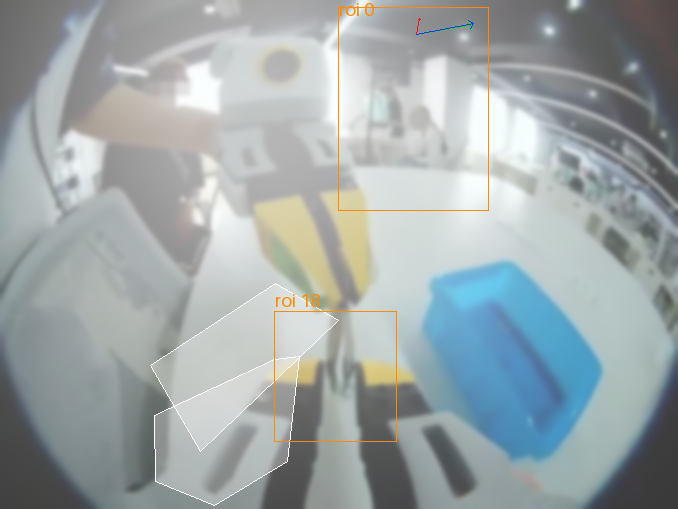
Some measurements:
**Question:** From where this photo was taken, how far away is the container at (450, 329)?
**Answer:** Approximately 15.0 cm

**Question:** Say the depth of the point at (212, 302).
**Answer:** Approximately 20.8 cm

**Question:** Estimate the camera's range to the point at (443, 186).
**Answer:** Approximately 59.5 cm

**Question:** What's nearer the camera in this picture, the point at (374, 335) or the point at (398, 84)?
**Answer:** The point at (374, 335)

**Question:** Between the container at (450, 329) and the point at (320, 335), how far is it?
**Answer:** Approximately 10.8 cm

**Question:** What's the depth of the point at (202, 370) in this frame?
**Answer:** Approximately 14.4 cm

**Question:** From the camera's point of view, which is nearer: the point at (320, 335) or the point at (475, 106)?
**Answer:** The point at (320, 335)

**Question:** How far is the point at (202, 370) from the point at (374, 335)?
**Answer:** Approximately 15.4 cm

